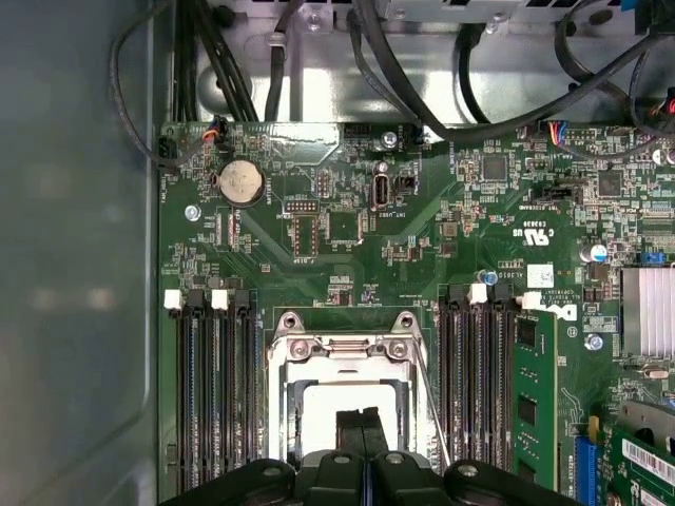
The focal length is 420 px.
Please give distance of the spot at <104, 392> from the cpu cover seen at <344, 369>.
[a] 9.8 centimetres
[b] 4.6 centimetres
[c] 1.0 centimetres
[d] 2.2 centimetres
[a]
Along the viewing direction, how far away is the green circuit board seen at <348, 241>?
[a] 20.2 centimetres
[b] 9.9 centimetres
[a]
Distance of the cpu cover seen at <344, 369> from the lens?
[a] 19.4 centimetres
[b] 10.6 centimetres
[a]
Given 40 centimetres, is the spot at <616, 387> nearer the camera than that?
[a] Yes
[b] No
[a]
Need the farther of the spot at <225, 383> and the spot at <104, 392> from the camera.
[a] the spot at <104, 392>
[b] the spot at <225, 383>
[b]
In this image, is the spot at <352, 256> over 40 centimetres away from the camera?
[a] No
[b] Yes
[a]
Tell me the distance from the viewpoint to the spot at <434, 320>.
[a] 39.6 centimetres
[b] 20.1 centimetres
[b]
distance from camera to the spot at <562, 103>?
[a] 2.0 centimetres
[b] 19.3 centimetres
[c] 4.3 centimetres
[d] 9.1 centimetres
[b]
